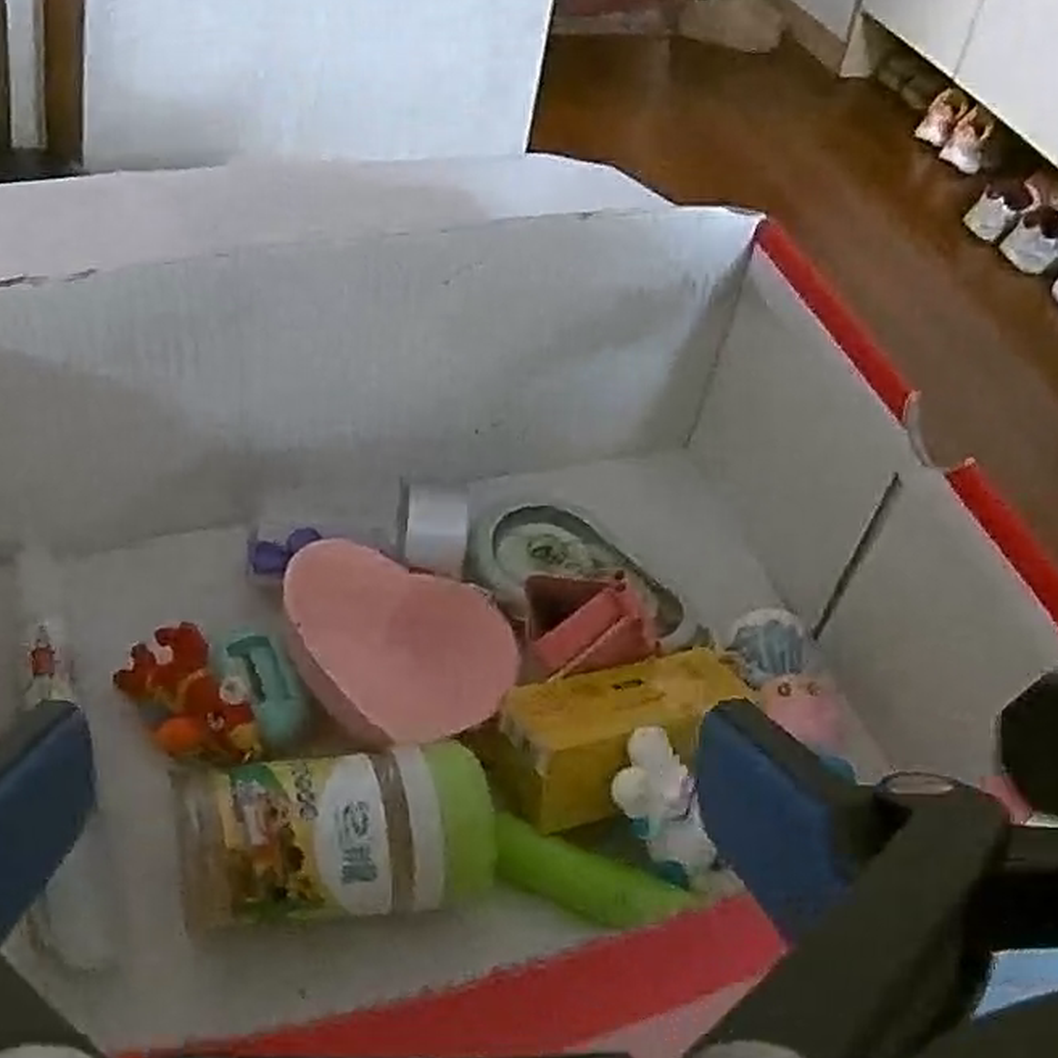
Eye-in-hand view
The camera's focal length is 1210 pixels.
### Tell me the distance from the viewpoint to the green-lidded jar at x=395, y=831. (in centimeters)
Approx. 28.5 centimeters

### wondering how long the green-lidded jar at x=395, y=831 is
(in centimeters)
Approx. 7.9 centimeters

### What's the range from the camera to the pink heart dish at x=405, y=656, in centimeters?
Approx. 33.9 centimeters

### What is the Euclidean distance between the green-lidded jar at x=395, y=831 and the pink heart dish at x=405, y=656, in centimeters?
Approx. 6.4 centimeters

